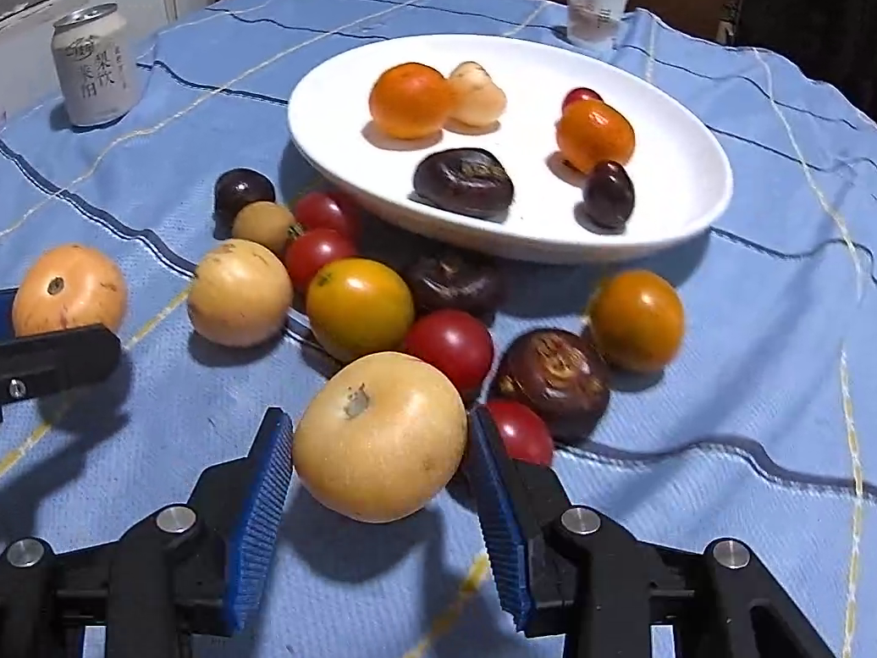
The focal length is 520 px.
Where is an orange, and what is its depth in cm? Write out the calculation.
Pixel: (412, 101)
Opposite edges: (377, 79), (443, 122)
Size in the image = √((443 − 377)² + (122 − 79)²) = 79 px
Real size ≈ 4.4 cm
Distance = focal length × real size / size in the image = 520 × 4.4 / 79 = 29.0 cm
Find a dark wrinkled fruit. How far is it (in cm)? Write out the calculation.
Pixel: (464, 180)
Opposite edges: (415, 170), (513, 190)
Size in the image = √((513 − 415)² + (190 − 170)²) = 100 px
Real size ≈ 4.7 cm
Distance = focal length × real size / size in the image = 520 × 4.7 / 100 = 24.4 cm
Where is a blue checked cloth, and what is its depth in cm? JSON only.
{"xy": [798, 379], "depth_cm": 17.5}
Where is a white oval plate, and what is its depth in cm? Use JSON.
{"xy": [681, 169], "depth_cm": 27.1}
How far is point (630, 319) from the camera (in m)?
0.173
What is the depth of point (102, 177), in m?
0.295
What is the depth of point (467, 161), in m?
0.241
